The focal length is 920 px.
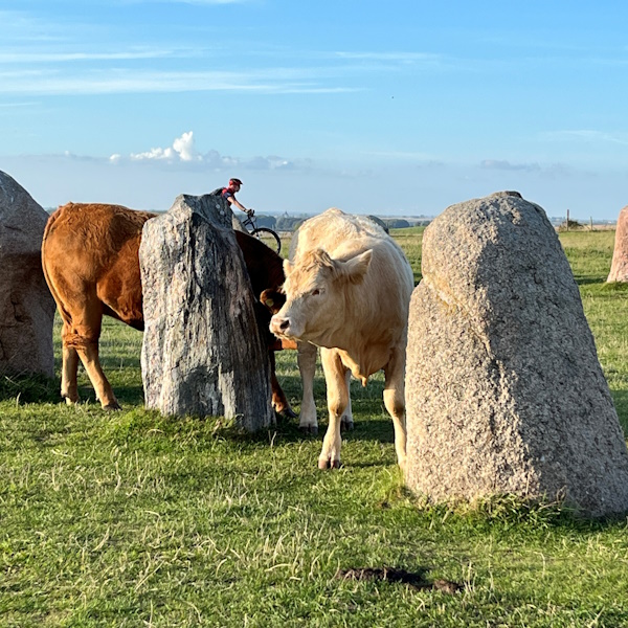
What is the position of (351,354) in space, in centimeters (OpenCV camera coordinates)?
(34, 37, 842)

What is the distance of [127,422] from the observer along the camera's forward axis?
30.6 ft

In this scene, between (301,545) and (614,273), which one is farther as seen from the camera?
(614,273)

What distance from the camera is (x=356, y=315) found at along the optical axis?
8219 mm

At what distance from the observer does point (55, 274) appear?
36.0ft

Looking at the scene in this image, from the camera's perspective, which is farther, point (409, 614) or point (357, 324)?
point (357, 324)

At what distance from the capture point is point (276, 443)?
938 centimetres

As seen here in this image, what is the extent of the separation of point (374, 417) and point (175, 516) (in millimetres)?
4348

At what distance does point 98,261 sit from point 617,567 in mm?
7090

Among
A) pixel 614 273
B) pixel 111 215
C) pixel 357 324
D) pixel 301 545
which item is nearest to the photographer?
pixel 301 545

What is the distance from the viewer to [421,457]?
22.9 feet

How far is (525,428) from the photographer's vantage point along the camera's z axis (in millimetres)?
6562

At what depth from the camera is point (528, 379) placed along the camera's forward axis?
21.8 feet

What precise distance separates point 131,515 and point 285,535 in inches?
54.3

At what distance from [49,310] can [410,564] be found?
25.5 feet

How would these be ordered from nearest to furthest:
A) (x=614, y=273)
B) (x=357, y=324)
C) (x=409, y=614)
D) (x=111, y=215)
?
(x=409, y=614)
(x=357, y=324)
(x=111, y=215)
(x=614, y=273)

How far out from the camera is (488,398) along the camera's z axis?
6668 mm

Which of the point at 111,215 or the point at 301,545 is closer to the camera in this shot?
the point at 301,545

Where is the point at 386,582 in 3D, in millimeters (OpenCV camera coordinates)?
(436, 1609, 5523)

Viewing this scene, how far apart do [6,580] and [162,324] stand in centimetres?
400

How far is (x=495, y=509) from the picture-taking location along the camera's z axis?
6.53 m

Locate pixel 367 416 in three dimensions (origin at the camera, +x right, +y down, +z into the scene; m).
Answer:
(0.64, 1.21, 10.95)

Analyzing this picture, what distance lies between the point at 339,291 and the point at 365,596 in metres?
3.22
